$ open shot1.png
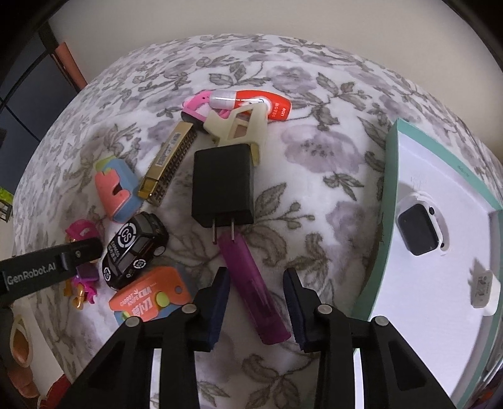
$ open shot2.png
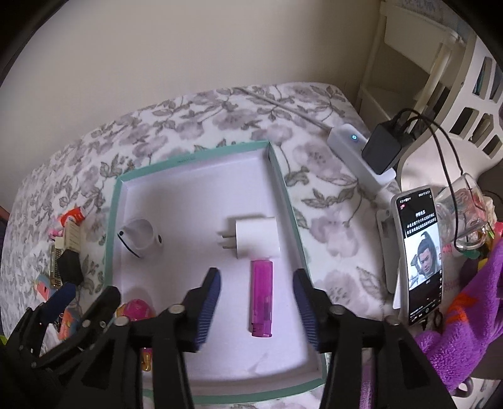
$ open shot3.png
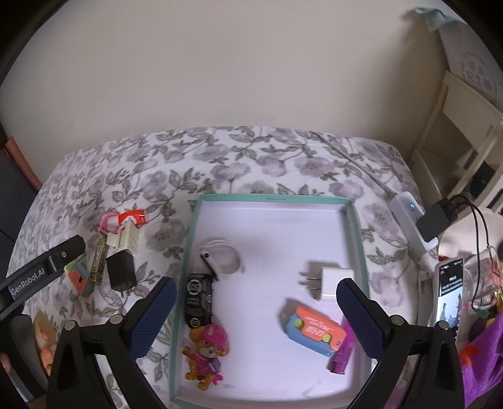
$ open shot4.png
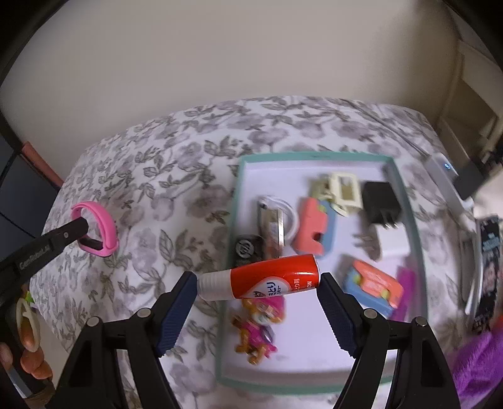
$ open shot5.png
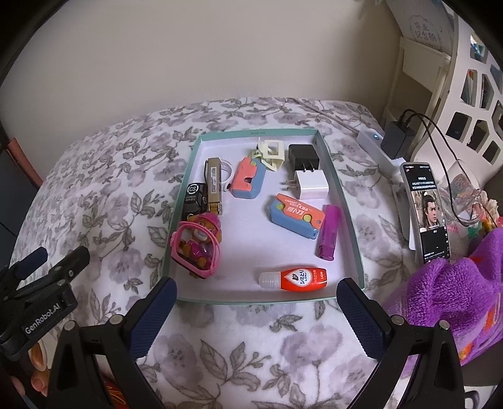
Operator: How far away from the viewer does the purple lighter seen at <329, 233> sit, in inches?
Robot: approximately 9.3 inches
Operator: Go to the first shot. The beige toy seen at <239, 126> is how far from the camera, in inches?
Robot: approximately 5.6 inches
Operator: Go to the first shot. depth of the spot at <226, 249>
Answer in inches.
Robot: approximately 5.1 inches
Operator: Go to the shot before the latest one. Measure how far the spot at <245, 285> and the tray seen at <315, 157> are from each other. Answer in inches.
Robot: approximately 8.7 inches
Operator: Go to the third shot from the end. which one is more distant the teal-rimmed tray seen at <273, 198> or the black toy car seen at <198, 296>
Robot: the teal-rimmed tray
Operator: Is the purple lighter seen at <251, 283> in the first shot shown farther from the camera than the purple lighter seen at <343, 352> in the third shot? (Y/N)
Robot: N
